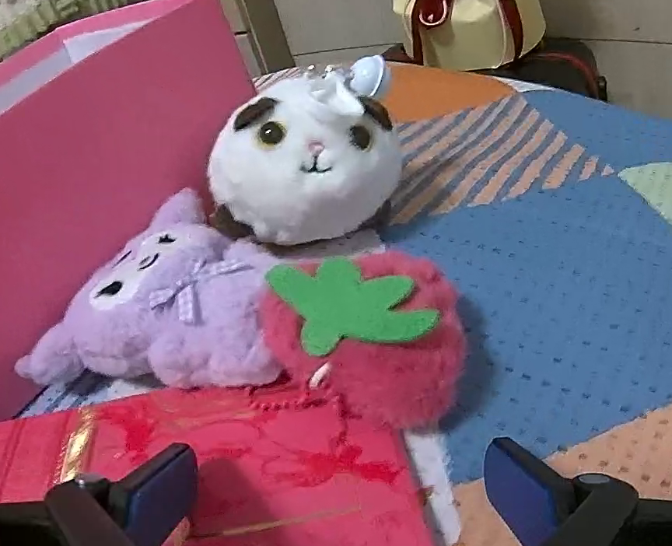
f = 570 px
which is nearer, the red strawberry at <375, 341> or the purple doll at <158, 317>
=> The red strawberry, I think.
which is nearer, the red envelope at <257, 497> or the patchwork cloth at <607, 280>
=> The red envelope, I think.
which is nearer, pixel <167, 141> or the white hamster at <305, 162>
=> The white hamster at <305, 162>, I think.
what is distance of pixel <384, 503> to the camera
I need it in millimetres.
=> About 143 mm from the camera.
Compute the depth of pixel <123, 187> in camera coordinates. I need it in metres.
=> 0.243 m.
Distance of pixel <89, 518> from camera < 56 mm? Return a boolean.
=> false
